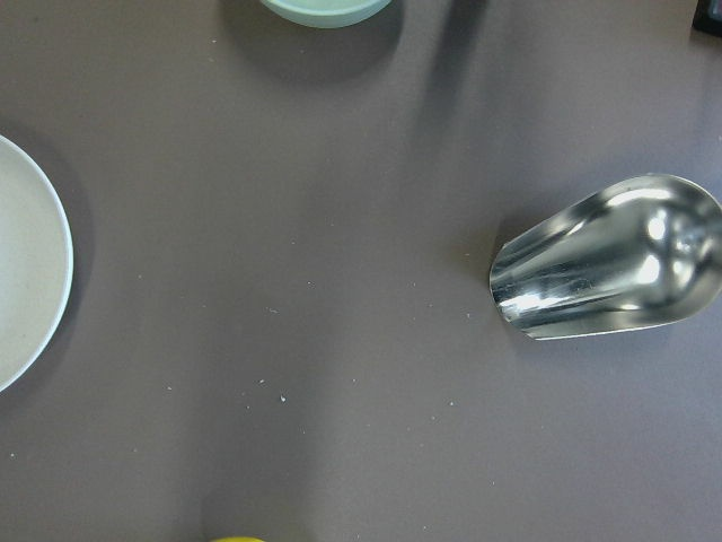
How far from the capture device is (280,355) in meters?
0.371

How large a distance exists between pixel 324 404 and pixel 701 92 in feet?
1.182

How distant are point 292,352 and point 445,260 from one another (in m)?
0.128

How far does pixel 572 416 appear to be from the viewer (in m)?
0.372

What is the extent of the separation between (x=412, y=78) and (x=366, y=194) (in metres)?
0.093

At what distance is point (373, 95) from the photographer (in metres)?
0.383

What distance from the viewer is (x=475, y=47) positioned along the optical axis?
0.386 metres

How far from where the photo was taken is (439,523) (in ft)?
1.203

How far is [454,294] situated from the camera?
0.376m

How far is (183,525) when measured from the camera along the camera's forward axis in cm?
36.4

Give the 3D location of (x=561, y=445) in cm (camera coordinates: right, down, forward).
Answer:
(14.1, 12.5, 37.1)

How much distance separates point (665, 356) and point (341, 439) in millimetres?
240

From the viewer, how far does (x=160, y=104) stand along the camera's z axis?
1.245 ft

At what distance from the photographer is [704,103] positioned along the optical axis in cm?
38.5

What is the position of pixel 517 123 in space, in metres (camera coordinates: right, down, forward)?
(0.114, -0.107, 0.383)

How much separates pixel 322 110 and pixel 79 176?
0.182 m

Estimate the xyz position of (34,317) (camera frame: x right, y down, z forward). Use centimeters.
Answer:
(-22.8, 3.4, 36.1)

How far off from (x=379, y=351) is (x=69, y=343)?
22.0cm
